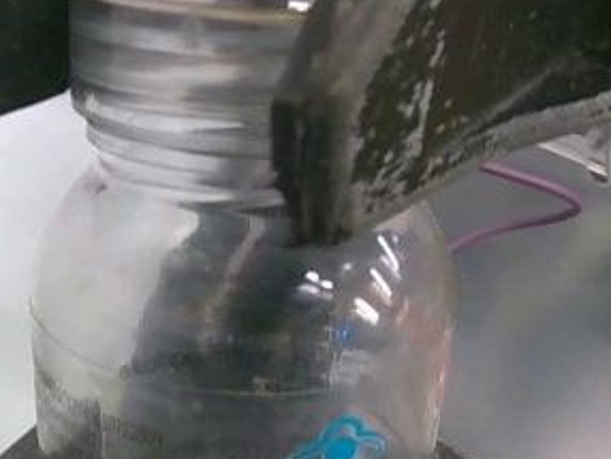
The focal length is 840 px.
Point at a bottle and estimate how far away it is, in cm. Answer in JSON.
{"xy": [242, 381], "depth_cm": 8.6}
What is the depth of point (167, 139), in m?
0.083
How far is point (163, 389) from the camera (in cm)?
8.7
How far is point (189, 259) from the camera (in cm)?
8.6
